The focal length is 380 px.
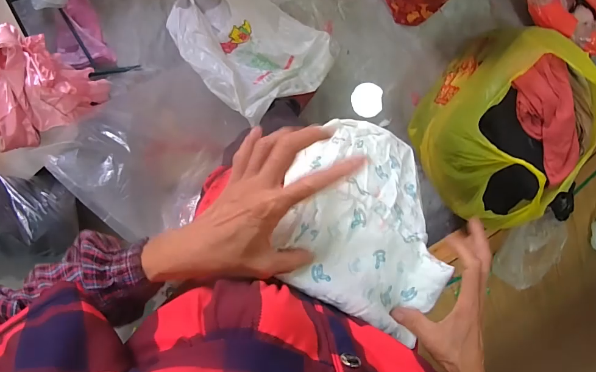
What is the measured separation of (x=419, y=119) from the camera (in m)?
1.130

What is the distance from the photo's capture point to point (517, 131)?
2.400 feet

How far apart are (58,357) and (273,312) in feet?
0.445

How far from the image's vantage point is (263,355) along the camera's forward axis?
20.4 cm

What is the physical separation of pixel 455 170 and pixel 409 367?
2.140 ft

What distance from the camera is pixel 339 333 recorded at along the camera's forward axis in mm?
275

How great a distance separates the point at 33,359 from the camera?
157 millimetres

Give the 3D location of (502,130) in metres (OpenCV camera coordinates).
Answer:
(0.439, -0.106, 0.708)

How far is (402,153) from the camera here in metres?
0.474

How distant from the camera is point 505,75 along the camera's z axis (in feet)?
2.344

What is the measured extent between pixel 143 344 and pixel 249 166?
167 mm

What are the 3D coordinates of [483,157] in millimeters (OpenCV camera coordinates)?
(379, -51, 696)

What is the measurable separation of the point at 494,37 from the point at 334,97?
0.551m

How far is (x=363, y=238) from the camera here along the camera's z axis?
1.134 ft

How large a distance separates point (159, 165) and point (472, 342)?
773 millimetres

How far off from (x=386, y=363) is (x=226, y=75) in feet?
2.786

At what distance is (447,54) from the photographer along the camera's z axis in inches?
44.14

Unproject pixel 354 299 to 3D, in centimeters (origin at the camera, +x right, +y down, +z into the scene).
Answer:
(5.3, 10.0, 32.4)
